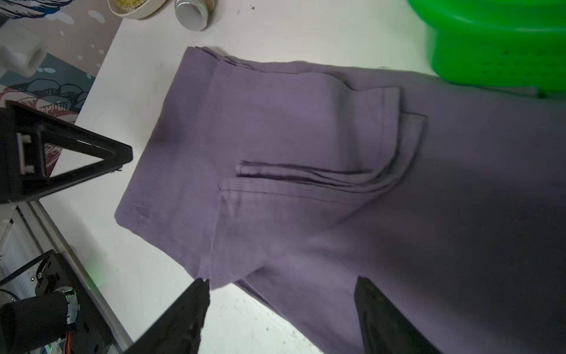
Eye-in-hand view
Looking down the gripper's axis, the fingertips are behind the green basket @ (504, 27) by 4.4 cm.
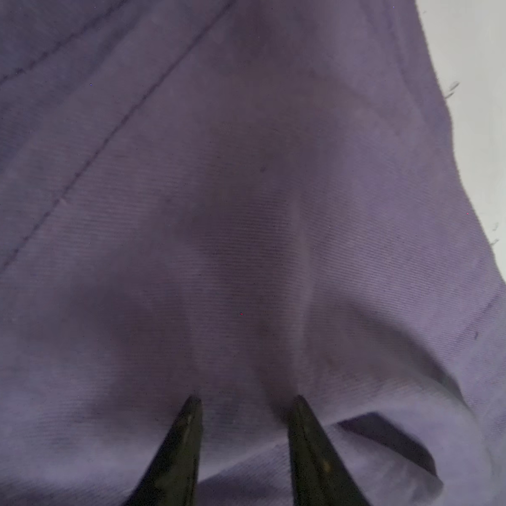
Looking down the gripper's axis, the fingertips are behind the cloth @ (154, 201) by 2.9 cm.
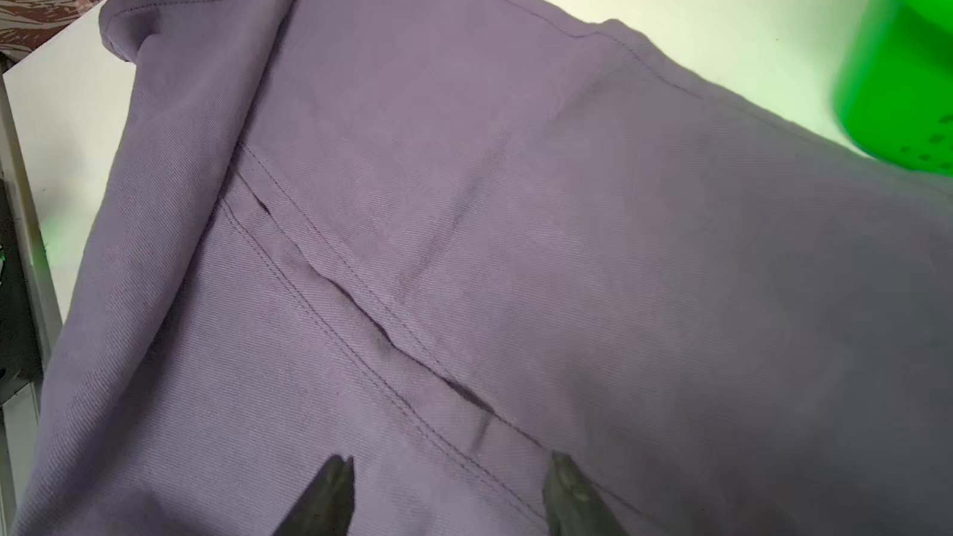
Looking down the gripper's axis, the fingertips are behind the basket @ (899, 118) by 10.9 cm.
